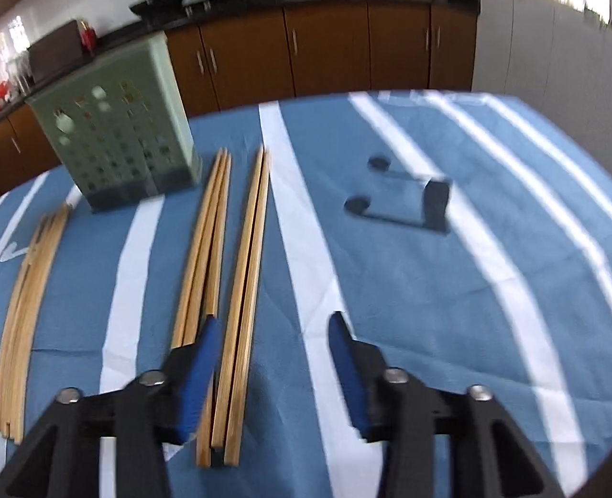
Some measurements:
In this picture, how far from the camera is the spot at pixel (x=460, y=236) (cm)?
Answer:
19.9 centimetres.
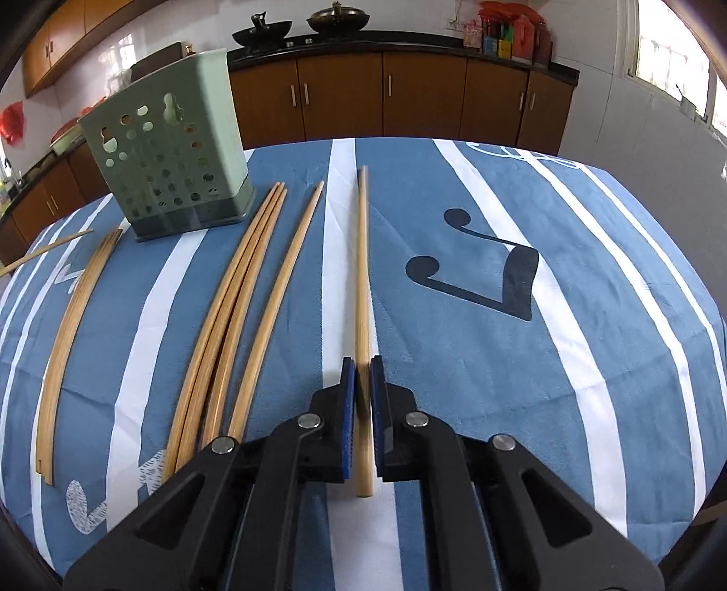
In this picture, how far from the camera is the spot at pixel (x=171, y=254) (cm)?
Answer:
19.1 centimetres.
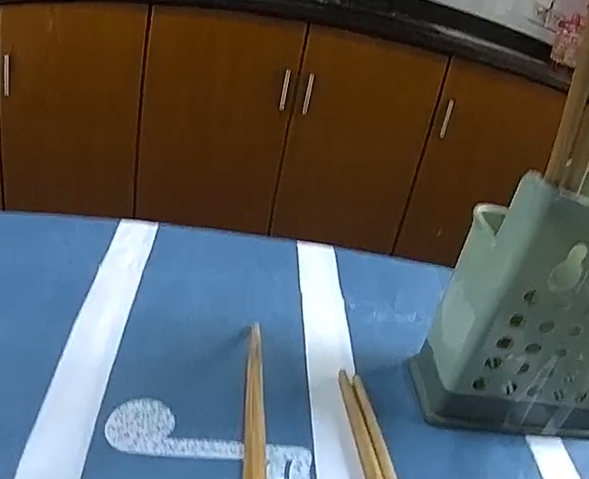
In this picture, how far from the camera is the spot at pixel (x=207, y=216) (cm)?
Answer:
147.4 centimetres.
